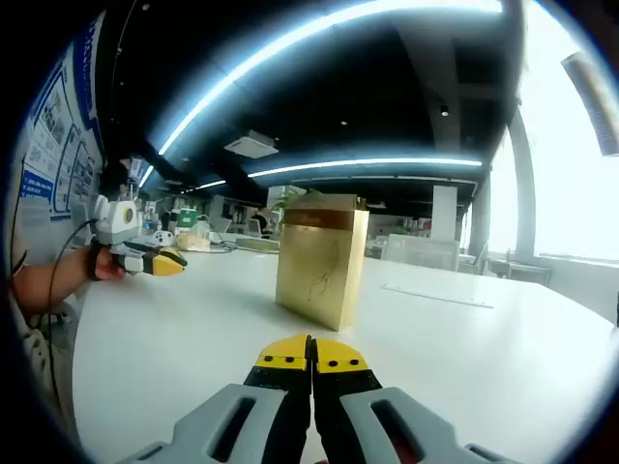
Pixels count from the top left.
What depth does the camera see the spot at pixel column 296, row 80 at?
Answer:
It's roughly 213.7 cm from the lens.
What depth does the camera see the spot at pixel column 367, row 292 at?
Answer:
It's roughly 43.7 cm from the lens.
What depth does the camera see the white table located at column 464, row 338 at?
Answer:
It's roughly 20.7 cm from the lens.
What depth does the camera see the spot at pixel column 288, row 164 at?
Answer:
It's roughly 486.9 cm from the lens.
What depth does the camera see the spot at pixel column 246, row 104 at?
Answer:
It's roughly 264.5 cm from the lens.
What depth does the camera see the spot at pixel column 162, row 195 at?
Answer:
It's roughly 472.3 cm from the lens.
